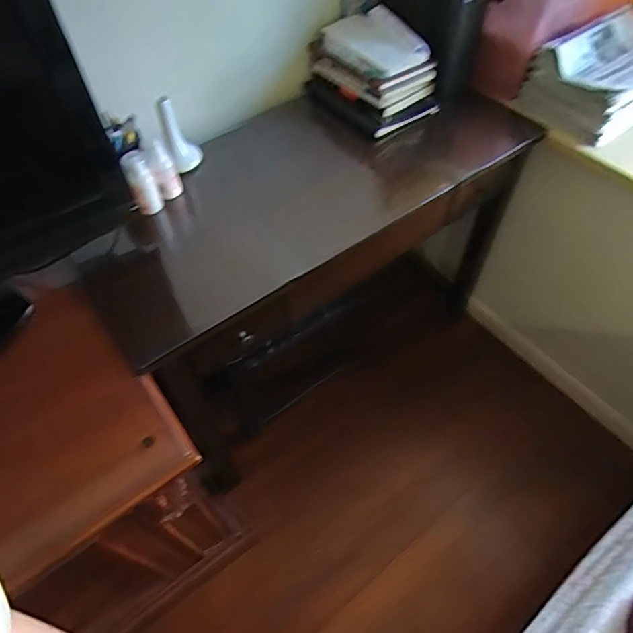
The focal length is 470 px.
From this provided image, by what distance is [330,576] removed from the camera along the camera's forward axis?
4.011ft

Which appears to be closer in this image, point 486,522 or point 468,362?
point 486,522

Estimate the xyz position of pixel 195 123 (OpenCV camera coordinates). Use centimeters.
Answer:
(-29.3, -46.7, 113.2)

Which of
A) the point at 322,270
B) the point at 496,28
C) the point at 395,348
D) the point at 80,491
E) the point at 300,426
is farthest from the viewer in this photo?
the point at 395,348

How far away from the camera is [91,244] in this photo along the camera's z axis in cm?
88.5

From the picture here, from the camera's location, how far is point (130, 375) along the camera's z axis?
0.726 m

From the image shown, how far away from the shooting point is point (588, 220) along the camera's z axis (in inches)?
54.35

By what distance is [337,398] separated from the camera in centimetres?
146.7

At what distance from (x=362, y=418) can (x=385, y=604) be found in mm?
491

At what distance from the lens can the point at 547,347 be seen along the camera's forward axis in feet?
5.173

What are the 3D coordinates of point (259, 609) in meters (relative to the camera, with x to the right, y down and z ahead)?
(-0.146, 0.744, 1.189)

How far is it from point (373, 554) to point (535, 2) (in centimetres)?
137.4

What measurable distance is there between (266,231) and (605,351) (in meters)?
1.130

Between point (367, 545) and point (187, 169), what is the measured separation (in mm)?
1045

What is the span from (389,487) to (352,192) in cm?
84.2

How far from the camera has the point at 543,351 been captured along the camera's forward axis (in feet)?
5.195

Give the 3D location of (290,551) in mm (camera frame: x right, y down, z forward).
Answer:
(-69, 624, 1246)

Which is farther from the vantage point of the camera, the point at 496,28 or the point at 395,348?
the point at 395,348

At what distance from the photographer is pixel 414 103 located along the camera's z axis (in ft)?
3.673

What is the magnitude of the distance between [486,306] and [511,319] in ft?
0.305

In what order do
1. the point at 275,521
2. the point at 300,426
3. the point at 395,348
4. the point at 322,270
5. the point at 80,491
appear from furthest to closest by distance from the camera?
1. the point at 395,348
2. the point at 300,426
3. the point at 275,521
4. the point at 322,270
5. the point at 80,491

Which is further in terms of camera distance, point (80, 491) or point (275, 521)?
point (275, 521)

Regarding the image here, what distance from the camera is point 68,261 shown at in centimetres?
88.8
